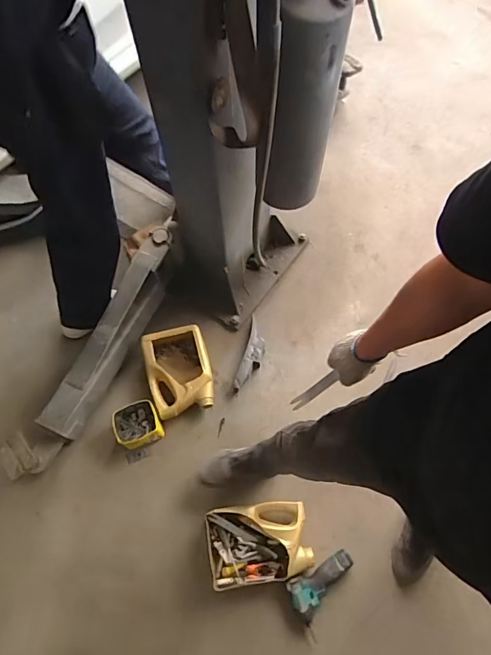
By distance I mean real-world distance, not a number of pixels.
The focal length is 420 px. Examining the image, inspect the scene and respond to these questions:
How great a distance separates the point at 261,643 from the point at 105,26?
2.027 metres

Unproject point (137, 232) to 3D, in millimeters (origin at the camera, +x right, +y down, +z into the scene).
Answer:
(-423, -366, 1710)

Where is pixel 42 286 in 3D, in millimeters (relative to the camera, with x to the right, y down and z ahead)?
(-741, -144, 1574)

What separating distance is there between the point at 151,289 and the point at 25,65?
2.451 ft

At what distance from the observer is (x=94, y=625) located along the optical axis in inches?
45.61

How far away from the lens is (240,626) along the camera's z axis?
1.173m

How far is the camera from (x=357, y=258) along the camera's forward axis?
5.458ft

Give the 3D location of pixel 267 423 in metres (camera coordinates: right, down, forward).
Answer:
(0.073, 0.314, 1.343)

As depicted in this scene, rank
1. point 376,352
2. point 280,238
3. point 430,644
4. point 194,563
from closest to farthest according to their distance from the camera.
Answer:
point 376,352 < point 430,644 < point 194,563 < point 280,238

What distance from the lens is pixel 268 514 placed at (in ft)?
3.884

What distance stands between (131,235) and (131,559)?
3.842 feet

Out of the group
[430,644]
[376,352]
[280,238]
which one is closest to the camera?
[376,352]

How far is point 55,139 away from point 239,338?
2.687 ft

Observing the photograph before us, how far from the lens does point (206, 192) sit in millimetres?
1194

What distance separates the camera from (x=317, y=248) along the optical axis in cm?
167.5

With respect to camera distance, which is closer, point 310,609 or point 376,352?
point 376,352

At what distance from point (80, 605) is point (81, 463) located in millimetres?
399

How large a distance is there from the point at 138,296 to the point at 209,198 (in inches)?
16.71

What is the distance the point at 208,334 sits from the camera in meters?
1.525

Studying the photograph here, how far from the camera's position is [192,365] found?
1.487m

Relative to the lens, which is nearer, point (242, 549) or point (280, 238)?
point (242, 549)

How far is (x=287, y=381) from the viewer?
1417 millimetres
